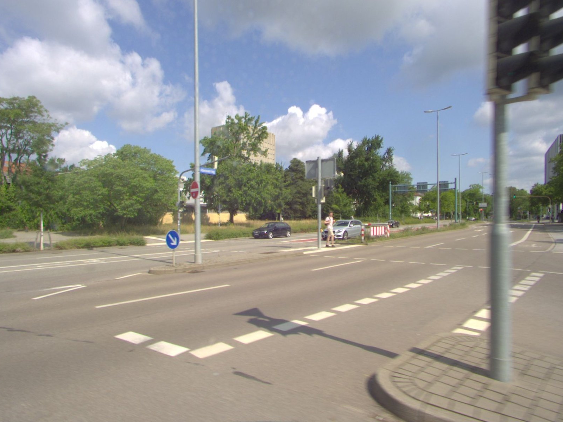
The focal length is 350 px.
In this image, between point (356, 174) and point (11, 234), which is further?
point (356, 174)

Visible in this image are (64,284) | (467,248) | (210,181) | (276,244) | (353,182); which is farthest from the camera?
(353,182)

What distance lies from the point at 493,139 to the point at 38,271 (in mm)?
12726

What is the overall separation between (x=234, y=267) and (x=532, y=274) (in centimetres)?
835

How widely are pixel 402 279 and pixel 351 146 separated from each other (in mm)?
72977

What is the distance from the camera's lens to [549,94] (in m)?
2.92

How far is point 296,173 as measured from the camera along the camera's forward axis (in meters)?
59.6

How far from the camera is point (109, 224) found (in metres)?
37.1

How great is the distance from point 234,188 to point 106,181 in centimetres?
1565

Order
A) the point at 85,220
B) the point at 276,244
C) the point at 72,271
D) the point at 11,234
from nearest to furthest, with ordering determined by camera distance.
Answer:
the point at 72,271, the point at 276,244, the point at 11,234, the point at 85,220

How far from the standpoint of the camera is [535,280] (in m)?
8.54

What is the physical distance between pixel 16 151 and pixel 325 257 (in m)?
49.0

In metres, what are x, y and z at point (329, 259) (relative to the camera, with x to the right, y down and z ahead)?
(1.84, 1.78, 13.33)

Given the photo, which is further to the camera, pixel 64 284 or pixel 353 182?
pixel 353 182

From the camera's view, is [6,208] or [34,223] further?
[6,208]

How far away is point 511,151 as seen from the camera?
3.11 metres

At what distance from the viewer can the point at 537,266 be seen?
10.8 m

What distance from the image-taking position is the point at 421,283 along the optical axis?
8175mm

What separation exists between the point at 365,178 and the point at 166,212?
48.1m

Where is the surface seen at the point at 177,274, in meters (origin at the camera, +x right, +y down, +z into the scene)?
(-3.04, 1.76, 9.86)

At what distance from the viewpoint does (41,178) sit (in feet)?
64.2

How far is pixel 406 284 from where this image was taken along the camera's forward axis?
317 inches

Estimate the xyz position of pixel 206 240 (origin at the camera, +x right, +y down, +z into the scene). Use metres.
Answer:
(-6.17, 2.33, 27.85)
